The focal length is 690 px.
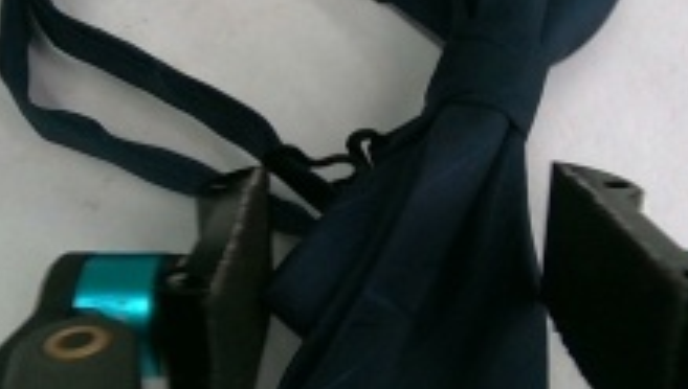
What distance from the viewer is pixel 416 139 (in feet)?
0.33

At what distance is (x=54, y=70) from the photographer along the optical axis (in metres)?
0.12

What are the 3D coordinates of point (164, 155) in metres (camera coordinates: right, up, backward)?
(-0.031, 0.007, -0.119)

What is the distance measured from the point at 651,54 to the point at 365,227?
88 mm

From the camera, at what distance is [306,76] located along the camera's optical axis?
0.424 feet

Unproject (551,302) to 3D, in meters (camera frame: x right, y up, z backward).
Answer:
(0.028, -0.015, -0.093)

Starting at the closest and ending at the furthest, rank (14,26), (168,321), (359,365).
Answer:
(168,321) → (359,365) → (14,26)

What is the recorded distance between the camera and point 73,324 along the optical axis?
0.07 m

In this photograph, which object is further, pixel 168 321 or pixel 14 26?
pixel 14 26

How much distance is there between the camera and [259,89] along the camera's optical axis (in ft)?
0.42

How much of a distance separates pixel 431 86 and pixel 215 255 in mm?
53

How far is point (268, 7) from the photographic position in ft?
0.44

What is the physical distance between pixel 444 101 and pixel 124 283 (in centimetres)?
5.1

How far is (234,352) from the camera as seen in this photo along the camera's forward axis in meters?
0.07

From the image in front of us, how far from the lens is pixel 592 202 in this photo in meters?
0.08

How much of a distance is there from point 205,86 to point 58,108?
27 millimetres

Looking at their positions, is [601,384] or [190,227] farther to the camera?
[190,227]
